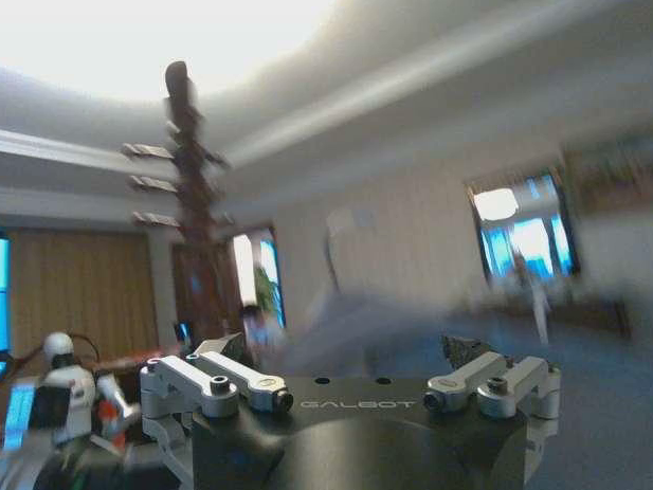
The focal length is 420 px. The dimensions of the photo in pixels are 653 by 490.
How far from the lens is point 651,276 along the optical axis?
2.828 meters

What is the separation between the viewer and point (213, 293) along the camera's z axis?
97.8 cm

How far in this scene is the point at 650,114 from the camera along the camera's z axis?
9.245 feet

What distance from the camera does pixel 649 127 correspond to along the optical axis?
2821mm
